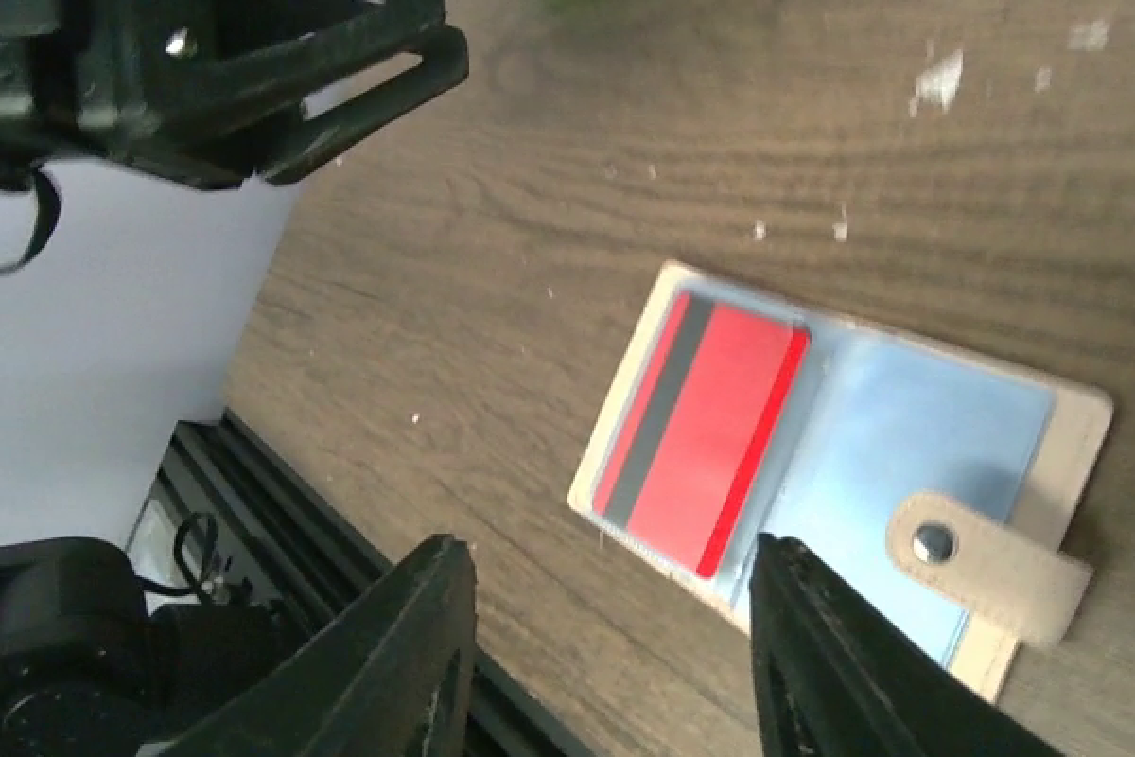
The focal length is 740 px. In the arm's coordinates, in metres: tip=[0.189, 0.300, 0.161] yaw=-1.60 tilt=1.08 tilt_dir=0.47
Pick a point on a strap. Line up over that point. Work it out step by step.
Strap: at (1024, 587)
Going straight down, the gripper lands at: (977, 626)
Offset right in the picture ≈ 0.018 m
Offset up in the picture ≈ 0.008 m
Picture right, in the arm's axes = (cos(yaw), sin(yaw)) = (cos(-1.60), sin(-1.60)) = (-0.029, -1.000)
Picture up, in the arm's axes = (-sin(yaw), cos(yaw)) = (1.000, -0.029)
Move = offset right × picture right + offset up × picture up = 0.018 × (-0.029, -1.000) + 0.008 × (1.000, -0.029) = (0.007, -0.018) m
Target = tip + move = (0.189, 0.300) + (0.007, -0.018) = (0.196, 0.282) m
Distance to move = √(0.007² + (-0.018)²) = 0.019 m
Lined up before the move (within 0.02 m)? 0.019 < 0.02, so yes
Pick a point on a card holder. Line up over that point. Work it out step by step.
Card holder: at (759, 413)
Going straight down, the gripper lands at: (977, 626)
Offset right in the picture ≈ -0.050 m
Offset up in the picture ≈ 0.066 m
Picture right, in the arm's axes = (cos(yaw), sin(yaw)) = (cos(-1.60), sin(-1.60)) = (-0.029, -1.000)
Picture up, in the arm's axes = (-sin(yaw), cos(yaw)) = (1.000, -0.029)
Move = offset right × picture right + offset up × picture up = -0.050 × (-0.029, -1.000) + 0.066 × (1.000, -0.029) = (0.067, 0.048) m
Target = tip + move = (0.189, 0.300) + (0.067, 0.048) = (0.256, 0.348) m
Distance to move = √(0.067² + 0.048²) = 0.082 m
Lined up before the move (within 0.02 m)? 0.082 ≥ 0.02, so no
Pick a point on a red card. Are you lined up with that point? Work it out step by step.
Red card: at (715, 381)
Going straight down, the gripper lands at: (977, 626)
Offset right in the picture ≈ -0.064 m
Offset up in the picture ≈ 0.079 m
Picture right, in the arm's axes = (cos(yaw), sin(yaw)) = (cos(-1.60), sin(-1.60)) = (-0.029, -1.000)
Picture up, in the arm's axes = (-sin(yaw), cos(yaw)) = (1.000, -0.029)
Move = offset right × picture right + offset up × picture up = -0.064 × (-0.029, -1.000) + 0.079 × (1.000, -0.029) = (0.081, 0.062) m
Target = tip + move = (0.189, 0.300) + (0.081, 0.062) = (0.270, 0.362) m
Distance to move = √(0.081² + 0.062²) = 0.102 m
Lined up (within 0.02 m)? 0.102 ≥ 0.02, so no
